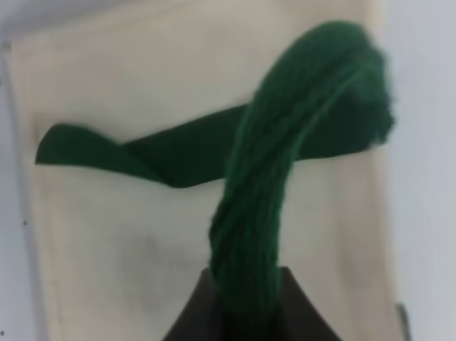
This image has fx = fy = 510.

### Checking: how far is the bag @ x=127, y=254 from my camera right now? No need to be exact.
346 mm

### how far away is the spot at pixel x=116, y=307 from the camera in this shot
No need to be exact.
350 mm

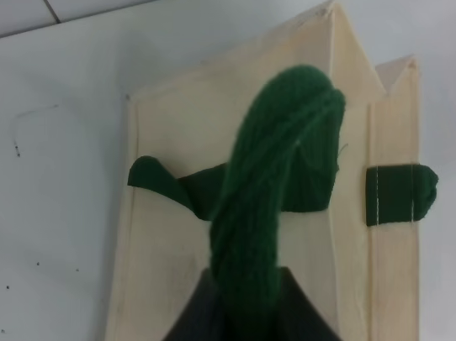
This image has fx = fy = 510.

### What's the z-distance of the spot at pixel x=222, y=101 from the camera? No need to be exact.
446 mm

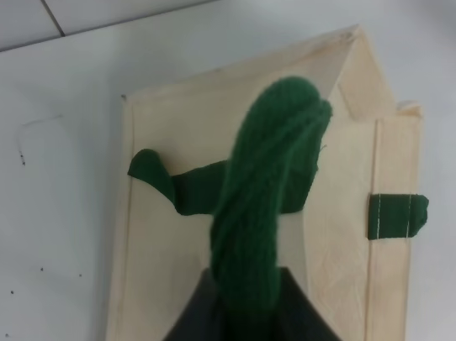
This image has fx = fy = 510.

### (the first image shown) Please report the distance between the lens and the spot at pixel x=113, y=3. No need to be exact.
340 mm

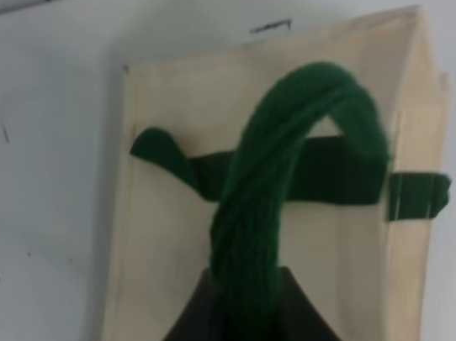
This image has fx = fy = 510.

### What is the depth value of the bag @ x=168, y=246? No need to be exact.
424 mm

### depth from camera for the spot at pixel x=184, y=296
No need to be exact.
415 mm

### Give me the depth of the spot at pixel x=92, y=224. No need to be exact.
429 mm

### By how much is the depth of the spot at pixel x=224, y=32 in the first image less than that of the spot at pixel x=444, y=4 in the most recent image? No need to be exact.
120 mm

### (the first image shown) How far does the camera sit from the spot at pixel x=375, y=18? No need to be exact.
307 mm

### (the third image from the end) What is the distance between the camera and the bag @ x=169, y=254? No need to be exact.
431 mm

